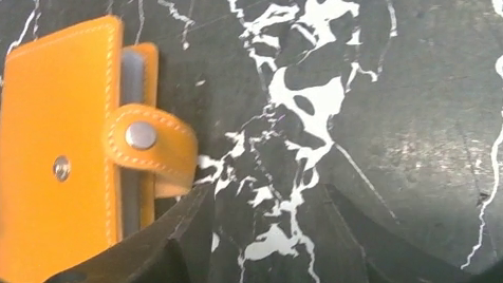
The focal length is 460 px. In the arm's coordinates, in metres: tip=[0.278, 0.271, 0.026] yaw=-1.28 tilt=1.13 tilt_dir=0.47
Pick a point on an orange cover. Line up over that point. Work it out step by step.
Orange cover: pixel (64, 117)
Spot straight below the gripper: (275, 197)
Gap right in the picture ≈ -0.066 m
Gap up in the picture ≈ 0.028 m
Picture right, in the arm's axes = (cos(yaw), sin(yaw)) = (cos(-1.28), sin(-1.28)) = (0.287, -0.958)
Picture up, in the arm's axes = (-sin(yaw), cos(yaw)) = (0.958, 0.287)
Move = gap right × picture right + gap up × picture up = -0.066 × (0.287, -0.958) + 0.028 × (0.958, 0.287) = (0.008, 0.071) m
Target = tip + move = (0.278, 0.271) + (0.008, 0.071) = (0.286, 0.342) m
Length of the move = √(0.008² + 0.071²) = 0.071 m
Lined up already (within 0.02 m)? 0.071 ≥ 0.02, so no
